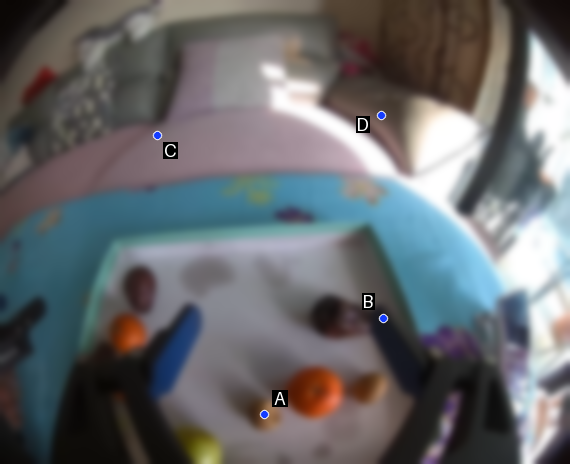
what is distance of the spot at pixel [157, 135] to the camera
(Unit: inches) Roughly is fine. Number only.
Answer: 18
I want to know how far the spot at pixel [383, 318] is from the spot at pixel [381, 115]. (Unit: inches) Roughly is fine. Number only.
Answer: 22
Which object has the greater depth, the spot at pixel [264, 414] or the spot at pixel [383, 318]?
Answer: spot at pixel [264, 414]
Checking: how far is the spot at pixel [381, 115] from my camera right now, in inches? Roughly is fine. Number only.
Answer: 18
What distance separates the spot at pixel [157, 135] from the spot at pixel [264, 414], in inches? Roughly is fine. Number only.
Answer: 25
